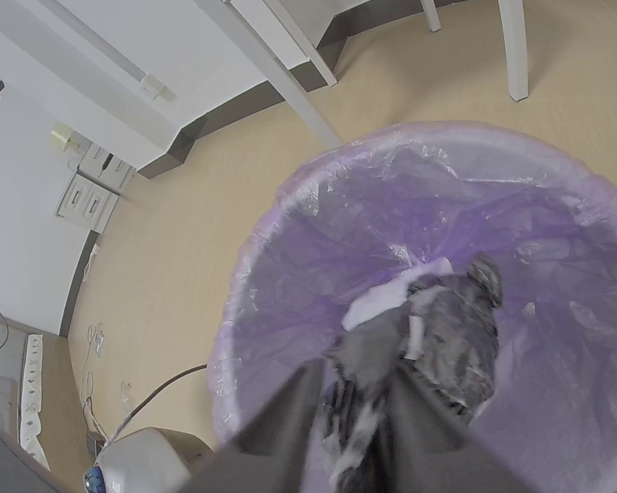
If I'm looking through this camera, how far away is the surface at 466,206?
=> Around 13.2 cm.
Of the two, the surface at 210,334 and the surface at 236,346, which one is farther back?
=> The surface at 210,334.
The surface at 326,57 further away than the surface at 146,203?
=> No.
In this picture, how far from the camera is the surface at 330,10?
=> Around 64.3 cm.
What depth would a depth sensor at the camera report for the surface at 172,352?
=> Around 64.7 cm.
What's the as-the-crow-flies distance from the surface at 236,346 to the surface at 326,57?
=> Around 78.5 cm.
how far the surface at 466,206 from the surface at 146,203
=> Around 155.1 cm.
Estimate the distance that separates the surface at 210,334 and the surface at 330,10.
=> Around 100.9 cm.
